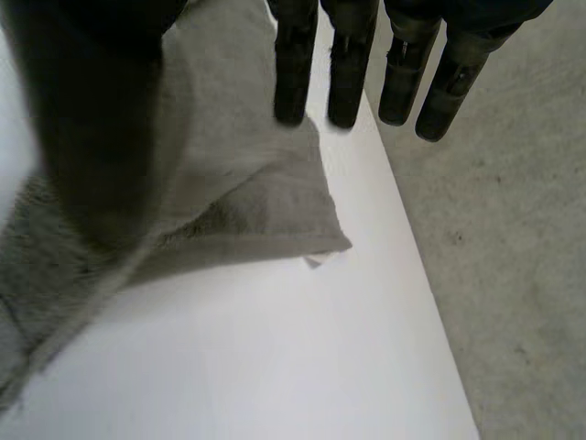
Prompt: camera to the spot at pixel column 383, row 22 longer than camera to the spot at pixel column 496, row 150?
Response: Yes

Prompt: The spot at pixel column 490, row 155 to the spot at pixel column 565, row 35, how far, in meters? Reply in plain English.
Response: I get 0.210 metres.

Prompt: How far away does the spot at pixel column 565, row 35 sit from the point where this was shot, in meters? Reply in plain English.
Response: Roughly 0.568 metres.

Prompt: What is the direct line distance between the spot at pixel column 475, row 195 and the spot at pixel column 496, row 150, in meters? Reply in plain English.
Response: Roughly 0.083 metres in a straight line.

